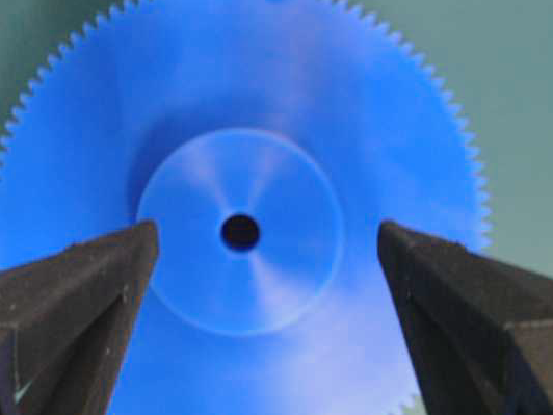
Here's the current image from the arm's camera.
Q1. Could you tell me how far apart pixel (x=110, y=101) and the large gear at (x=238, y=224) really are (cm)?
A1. 4.9

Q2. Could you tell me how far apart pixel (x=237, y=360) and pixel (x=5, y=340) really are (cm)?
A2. 11.1

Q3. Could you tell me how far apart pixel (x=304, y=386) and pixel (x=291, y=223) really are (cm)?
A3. 4.7

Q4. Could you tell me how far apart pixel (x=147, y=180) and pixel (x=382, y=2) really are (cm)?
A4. 9.0

